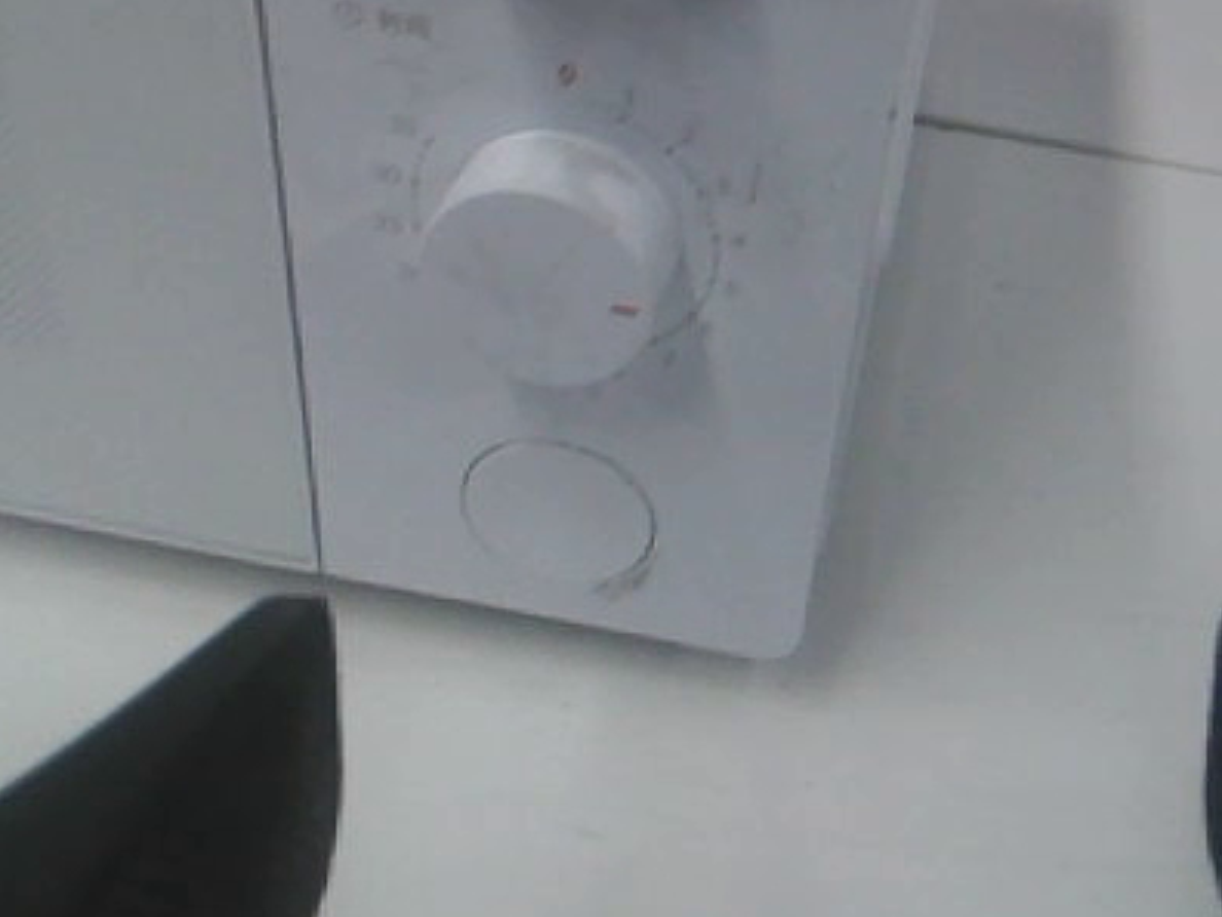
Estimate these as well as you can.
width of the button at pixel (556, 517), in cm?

roughly 3.4 cm

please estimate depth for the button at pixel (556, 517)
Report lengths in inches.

10.8 in, roughly.

